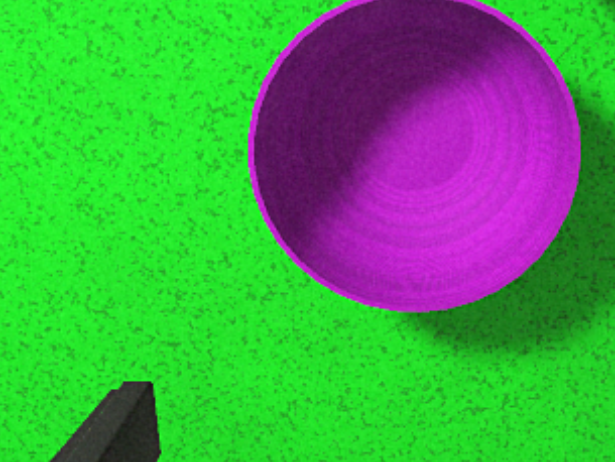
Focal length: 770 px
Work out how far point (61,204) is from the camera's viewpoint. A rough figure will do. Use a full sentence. The depth of point (61,204) is 0.45 m.
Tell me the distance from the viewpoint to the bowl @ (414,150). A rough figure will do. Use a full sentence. In this image, the depth of the bowl @ (414,150) is roughly 0.41 m.
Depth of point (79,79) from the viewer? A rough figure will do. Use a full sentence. Point (79,79) sits 0.43 m from the camera.
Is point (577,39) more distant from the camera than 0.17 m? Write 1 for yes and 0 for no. 1
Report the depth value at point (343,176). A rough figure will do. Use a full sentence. Relative to the camera, point (343,176) sits at a depth of 0.42 m.
